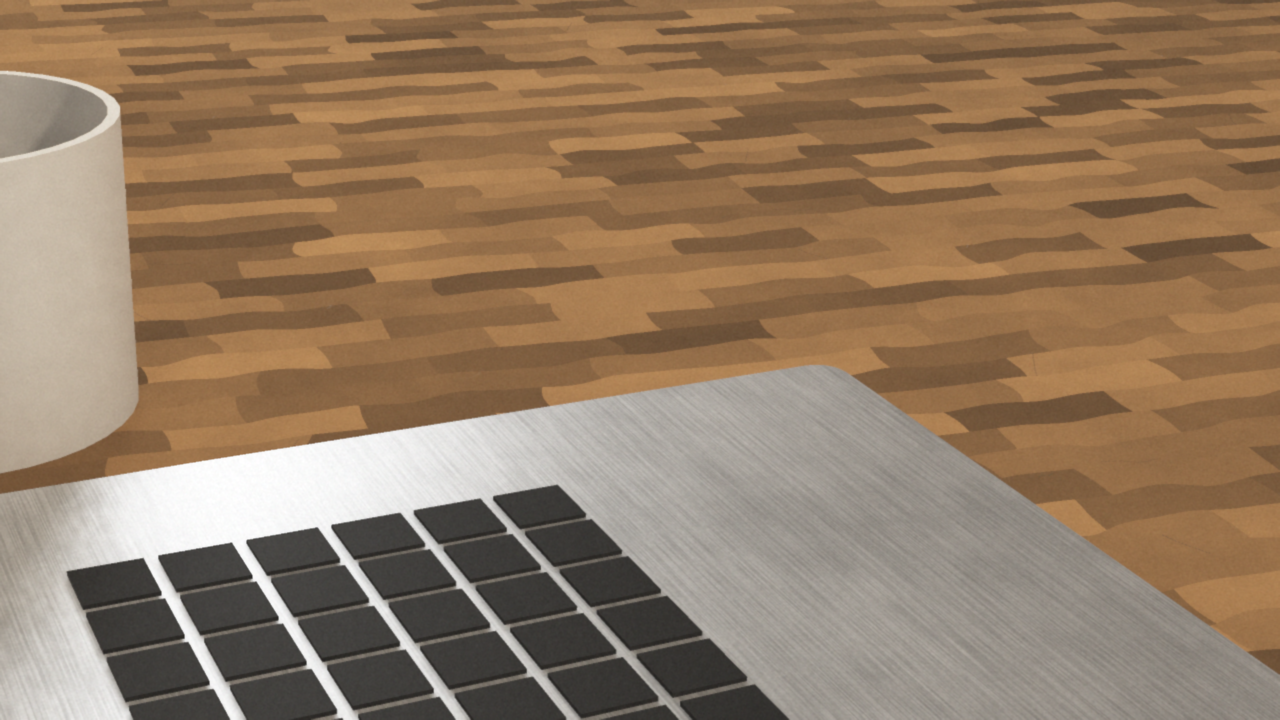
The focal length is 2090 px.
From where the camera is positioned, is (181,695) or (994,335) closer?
(181,695)

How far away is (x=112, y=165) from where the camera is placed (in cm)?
51.3

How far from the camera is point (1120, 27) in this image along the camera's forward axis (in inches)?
38.90

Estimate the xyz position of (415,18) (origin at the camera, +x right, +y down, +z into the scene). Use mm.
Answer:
(-104, -157, 962)

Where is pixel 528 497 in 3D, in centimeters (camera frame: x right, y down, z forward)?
(-2.5, 3.1, 47.2)

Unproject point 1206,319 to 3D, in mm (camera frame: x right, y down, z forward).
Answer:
(170, -12, 628)

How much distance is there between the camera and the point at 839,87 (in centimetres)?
86.9

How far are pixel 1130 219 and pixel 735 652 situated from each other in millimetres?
354

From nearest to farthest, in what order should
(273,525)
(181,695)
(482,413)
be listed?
(181,695) < (273,525) < (482,413)

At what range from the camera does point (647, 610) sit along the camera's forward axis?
0.425m

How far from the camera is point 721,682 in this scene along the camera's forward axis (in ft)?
1.312

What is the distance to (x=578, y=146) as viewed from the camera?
0.778 meters

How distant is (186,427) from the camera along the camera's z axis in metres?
0.533

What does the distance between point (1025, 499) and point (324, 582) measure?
162 mm

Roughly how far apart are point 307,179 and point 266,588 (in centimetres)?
32.1

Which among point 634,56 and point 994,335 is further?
point 634,56

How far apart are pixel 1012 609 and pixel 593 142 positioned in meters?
0.387

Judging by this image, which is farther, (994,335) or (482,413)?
(994,335)

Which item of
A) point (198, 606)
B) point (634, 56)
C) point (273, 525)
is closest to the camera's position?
point (198, 606)

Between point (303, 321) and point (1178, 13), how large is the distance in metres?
0.573

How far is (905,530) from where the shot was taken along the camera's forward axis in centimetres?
46.4

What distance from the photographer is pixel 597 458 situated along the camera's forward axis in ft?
1.623

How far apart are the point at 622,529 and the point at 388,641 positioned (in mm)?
70
